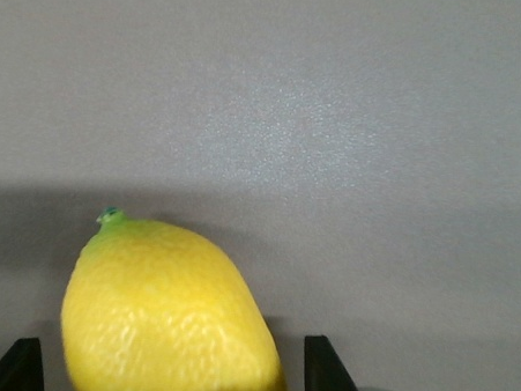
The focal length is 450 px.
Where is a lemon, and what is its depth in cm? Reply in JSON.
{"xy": [173, 363], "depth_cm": 11.5}
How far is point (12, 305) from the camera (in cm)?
16.1
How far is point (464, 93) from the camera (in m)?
0.166
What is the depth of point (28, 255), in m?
0.161
